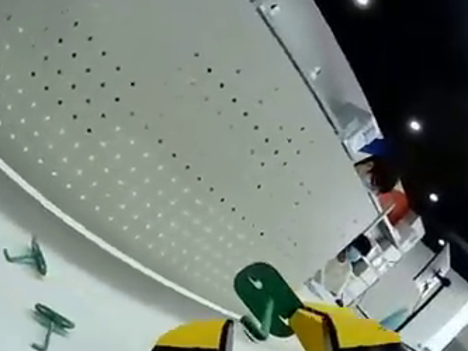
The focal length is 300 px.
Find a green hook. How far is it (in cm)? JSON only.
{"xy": [266, 295], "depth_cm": 14.0}
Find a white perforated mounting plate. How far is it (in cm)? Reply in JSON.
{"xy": [153, 89], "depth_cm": 31.8}
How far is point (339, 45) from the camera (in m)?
3.06
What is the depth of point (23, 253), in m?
0.23
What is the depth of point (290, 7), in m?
2.61
